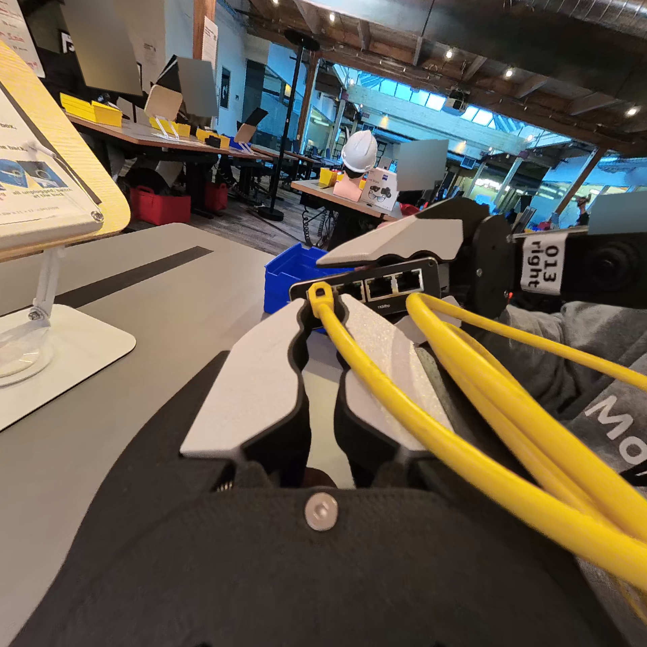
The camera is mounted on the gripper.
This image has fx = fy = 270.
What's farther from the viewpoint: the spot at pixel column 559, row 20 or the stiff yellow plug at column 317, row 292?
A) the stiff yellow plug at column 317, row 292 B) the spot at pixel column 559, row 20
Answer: B)
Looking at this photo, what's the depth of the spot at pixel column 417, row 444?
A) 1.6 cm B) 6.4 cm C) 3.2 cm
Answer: B)
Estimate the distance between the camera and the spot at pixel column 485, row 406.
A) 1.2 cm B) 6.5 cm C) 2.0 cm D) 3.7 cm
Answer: B)
